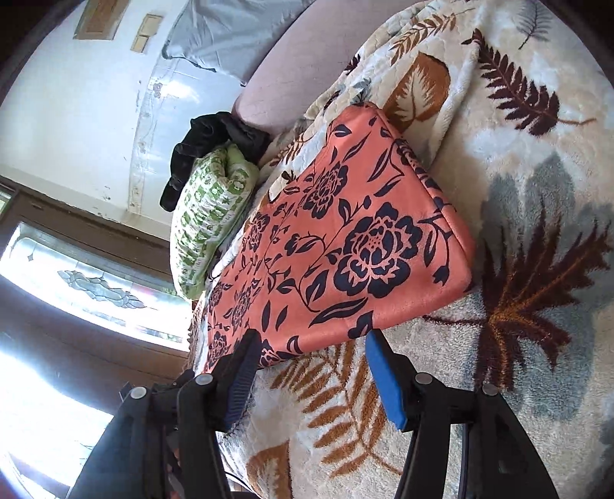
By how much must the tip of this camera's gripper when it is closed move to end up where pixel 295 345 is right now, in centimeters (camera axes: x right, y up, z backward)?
(-1.5, -2.7, -6.4)

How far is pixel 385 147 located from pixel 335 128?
121 millimetres

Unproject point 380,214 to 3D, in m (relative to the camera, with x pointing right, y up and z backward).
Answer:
(0.051, 0.041, -0.164)

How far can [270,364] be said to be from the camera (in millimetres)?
230

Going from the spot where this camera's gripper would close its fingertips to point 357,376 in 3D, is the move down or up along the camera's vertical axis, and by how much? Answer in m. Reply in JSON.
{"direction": "down", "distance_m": 0.046}

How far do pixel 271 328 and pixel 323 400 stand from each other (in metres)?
0.085

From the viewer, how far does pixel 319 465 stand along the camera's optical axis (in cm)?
15.3

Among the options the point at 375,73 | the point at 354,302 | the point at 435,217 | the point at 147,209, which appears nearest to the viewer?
the point at 435,217

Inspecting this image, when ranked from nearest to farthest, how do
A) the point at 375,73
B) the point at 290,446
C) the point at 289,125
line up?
the point at 290,446, the point at 375,73, the point at 289,125

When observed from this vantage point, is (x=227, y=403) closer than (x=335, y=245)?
Yes

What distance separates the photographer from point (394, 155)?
0.160m

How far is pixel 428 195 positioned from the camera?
0.432ft

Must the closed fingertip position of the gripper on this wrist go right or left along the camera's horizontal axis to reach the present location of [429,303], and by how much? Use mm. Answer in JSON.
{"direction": "right", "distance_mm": 67}

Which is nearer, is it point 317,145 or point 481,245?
point 481,245

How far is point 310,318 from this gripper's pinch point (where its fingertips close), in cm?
6.0

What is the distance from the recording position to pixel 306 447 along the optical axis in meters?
0.175

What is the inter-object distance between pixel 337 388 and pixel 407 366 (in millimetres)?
115

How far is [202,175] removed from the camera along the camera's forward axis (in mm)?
539

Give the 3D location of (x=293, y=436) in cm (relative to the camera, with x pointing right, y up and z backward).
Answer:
(-1.8, -16.5, -19.3)

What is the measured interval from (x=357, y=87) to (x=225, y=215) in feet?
1.413

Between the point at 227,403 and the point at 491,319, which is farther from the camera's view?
the point at 491,319

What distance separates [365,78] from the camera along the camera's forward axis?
0.307 metres

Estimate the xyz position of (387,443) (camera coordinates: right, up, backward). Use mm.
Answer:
(50, -115, -120)

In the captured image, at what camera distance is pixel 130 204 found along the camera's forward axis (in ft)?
3.392

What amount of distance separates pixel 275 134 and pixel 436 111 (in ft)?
1.440

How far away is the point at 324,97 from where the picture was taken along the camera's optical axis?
16.73 inches
